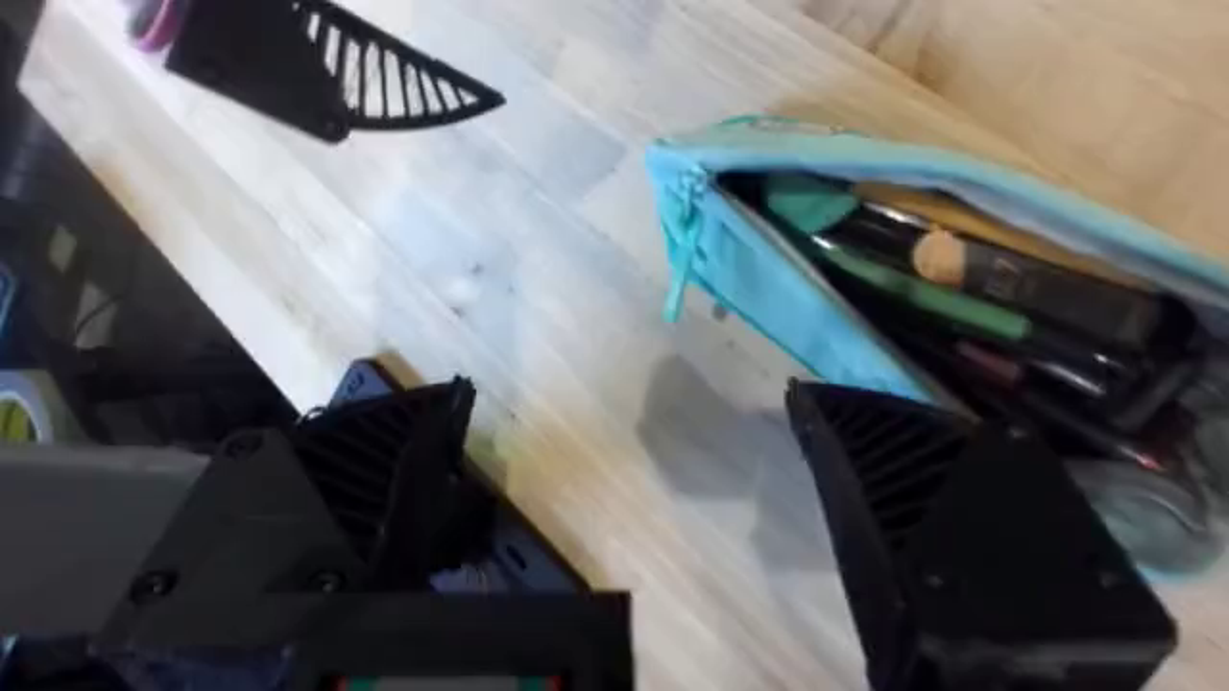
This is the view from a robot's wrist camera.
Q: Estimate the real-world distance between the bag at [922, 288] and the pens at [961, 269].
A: approximately 1.5 centimetres
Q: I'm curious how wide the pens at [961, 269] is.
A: approximately 2.0 centimetres
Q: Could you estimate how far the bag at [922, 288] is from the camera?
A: approximately 27.4 centimetres
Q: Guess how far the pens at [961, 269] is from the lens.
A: approximately 27.0 centimetres
